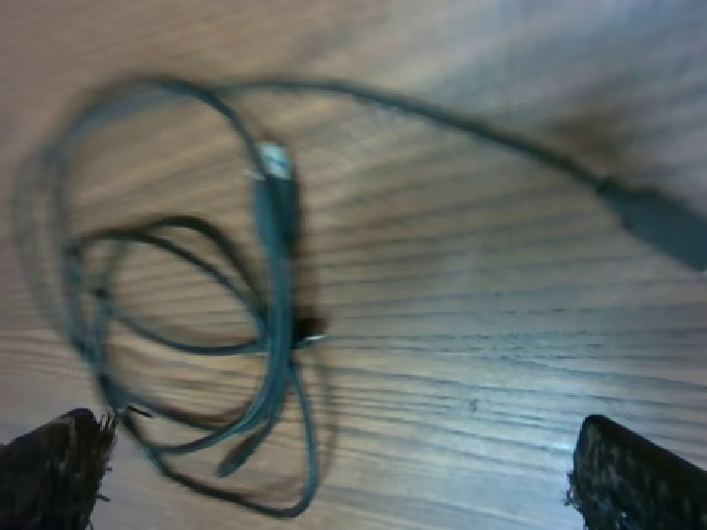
distance camera the point at <698, 246>
In inches, please.
5.6 inches
distance camera the point at <445, 357>
In inches, please.
7.2 inches
distance camera the point at <609, 412>
In inches, please.
6.6 inches
distance camera the point at <173, 386>
In inches, please.
9.8 inches
